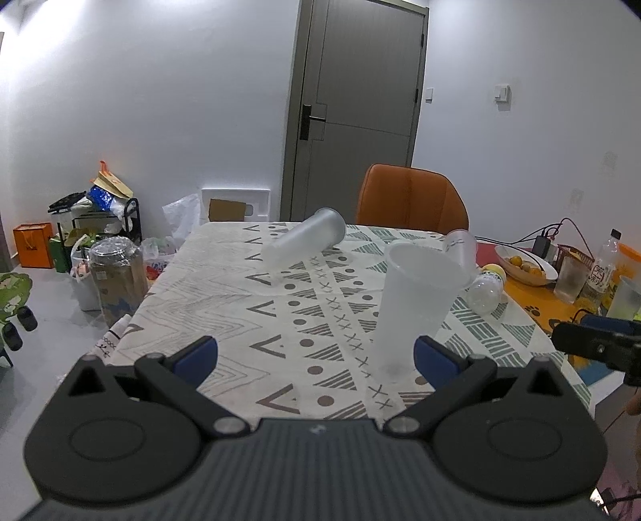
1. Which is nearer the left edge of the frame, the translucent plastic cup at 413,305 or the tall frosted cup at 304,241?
The tall frosted cup.
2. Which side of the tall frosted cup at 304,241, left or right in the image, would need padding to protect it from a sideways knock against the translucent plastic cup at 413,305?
Right.
